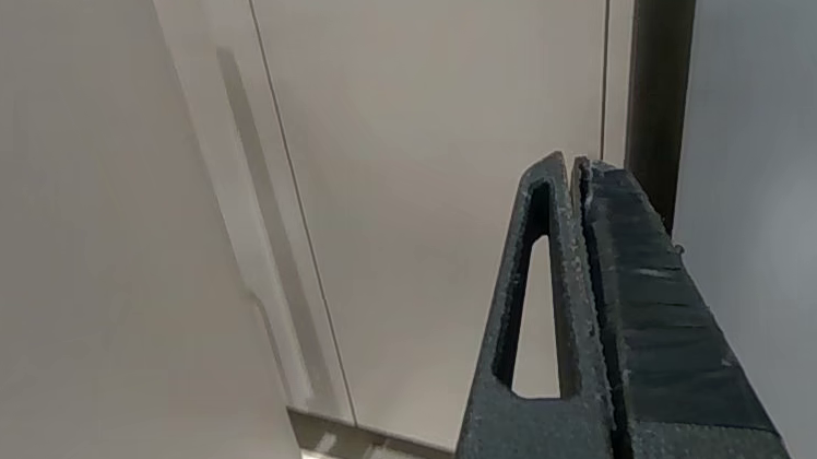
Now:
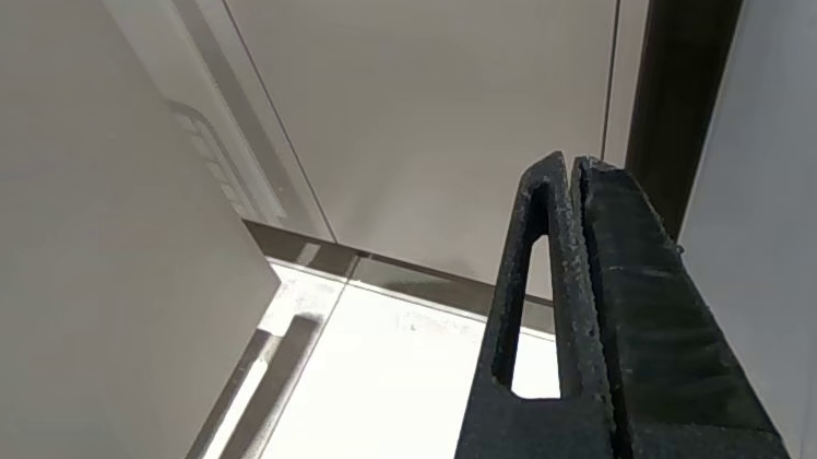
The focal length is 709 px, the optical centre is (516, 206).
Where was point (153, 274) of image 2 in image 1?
[203, 425]
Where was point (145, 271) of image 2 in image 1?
[198, 420]
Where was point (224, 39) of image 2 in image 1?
[292, 229]
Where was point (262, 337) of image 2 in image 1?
out of view
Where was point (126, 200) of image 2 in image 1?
[197, 352]
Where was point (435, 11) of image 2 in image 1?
[462, 201]
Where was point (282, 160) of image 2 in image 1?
[320, 338]
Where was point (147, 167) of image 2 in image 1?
[218, 327]
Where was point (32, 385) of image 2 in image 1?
out of view
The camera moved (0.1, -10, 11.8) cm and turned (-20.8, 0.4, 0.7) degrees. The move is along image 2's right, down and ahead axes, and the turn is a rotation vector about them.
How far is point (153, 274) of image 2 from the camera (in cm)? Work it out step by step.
Match in image 1: (203, 425)
Lens distortion: small
Corrected for the turn = (203, 425) rotated by (20.8, -0.4, -0.7) degrees = (212, 165)
Parallax in y = 165 - 274 = -109 px
Pixels from centre = 165 - 206 = -41 px
Depth = (focal length × move down - pixels from centre × move ahead) / parallax = (709 × (-10) - (-41) × 11.8) / (-109) = (-7090 - (-483.8)) / (-109) = -6606.2 / (-109) = 60.6 cm
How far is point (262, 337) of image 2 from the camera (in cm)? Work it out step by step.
Match in image 1: out of view, so can't triangulate
Depth ≈ 87.7 cm
